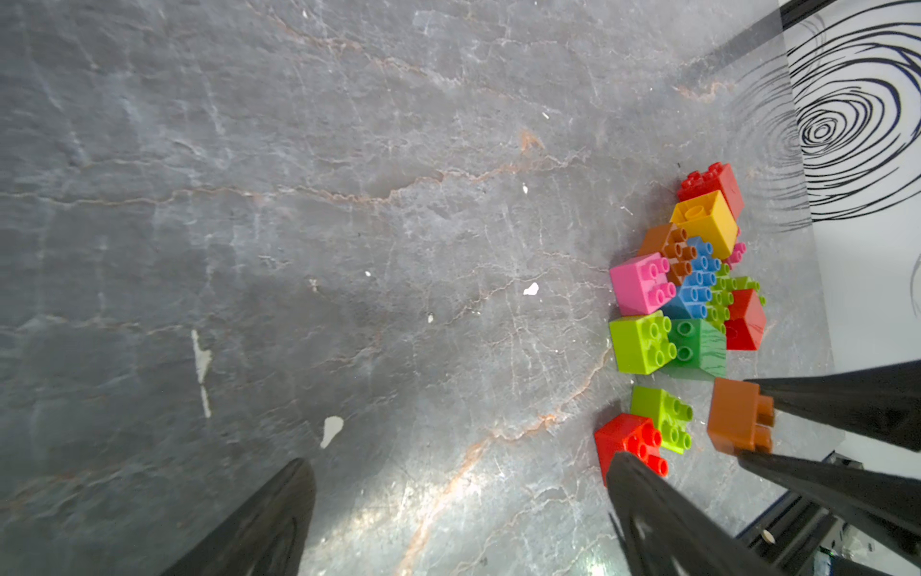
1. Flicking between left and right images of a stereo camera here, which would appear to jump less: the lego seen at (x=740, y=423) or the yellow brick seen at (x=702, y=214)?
the yellow brick
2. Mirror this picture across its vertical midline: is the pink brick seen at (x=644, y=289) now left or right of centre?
left
